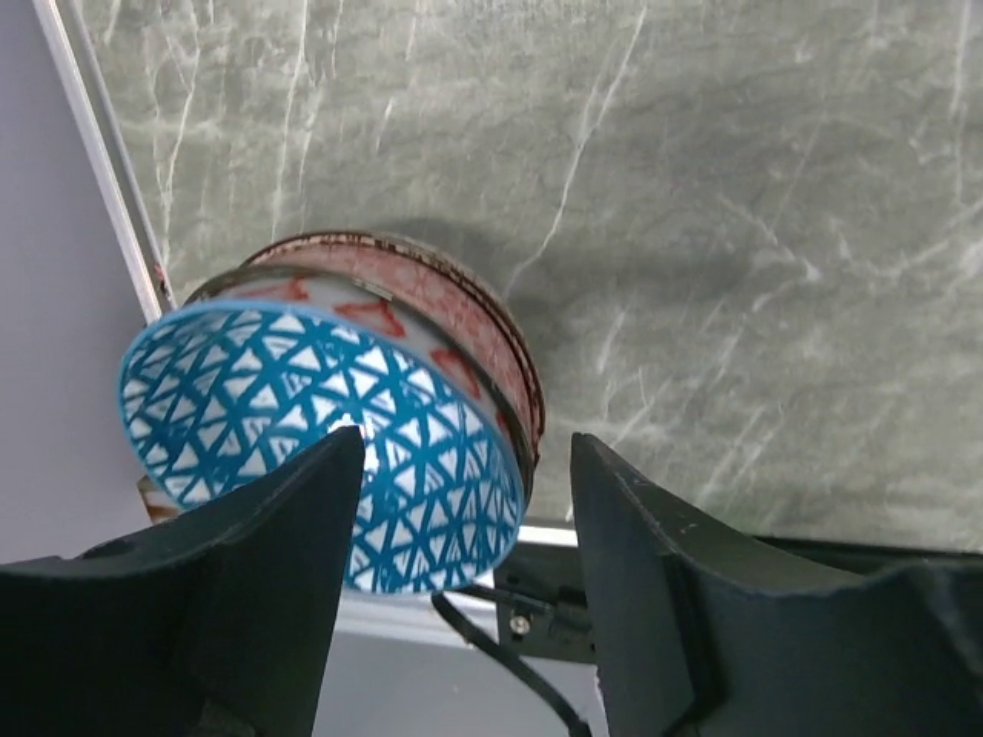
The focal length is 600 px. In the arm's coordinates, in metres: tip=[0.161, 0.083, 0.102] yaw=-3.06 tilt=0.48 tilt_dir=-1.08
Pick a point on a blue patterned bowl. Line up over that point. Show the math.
Blue patterned bowl: pixel (234, 383)
Going straight down, the gripper lands at: (527, 312)
Gap right in the picture ≈ -0.086 m
Gap up in the picture ≈ -0.008 m
Picture right, in the arm's axes = (cos(yaw), sin(yaw)) = (cos(-3.06), sin(-3.06)) = (-0.997, -0.082)
Picture up, in the arm's axes = (-sin(yaw), cos(yaw)) = (0.082, -0.997)
Move = gap right × picture right + gap up × picture up = -0.086 × (-0.997, -0.082) + (-0.008) × (0.082, -0.997) = (0.085, 0.015) m
Goal = tip + move = (0.161, 0.083) + (0.085, 0.015) = (0.246, 0.098) m
Distance to move = √(0.085² + 0.015²) = 0.086 m
Already lined up (within 0.02 m)? 0.086 ≥ 0.02, so no
